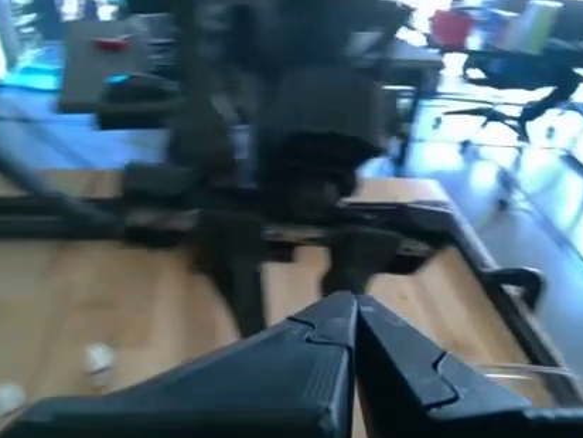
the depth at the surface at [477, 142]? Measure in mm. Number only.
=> 3191
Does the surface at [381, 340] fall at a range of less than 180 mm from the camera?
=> Yes
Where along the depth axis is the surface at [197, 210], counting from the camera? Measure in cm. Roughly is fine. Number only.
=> 22
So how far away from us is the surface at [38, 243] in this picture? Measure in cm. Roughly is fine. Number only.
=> 59
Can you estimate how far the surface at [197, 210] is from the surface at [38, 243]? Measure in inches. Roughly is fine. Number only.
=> 18
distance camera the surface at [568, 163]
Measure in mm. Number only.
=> 3037
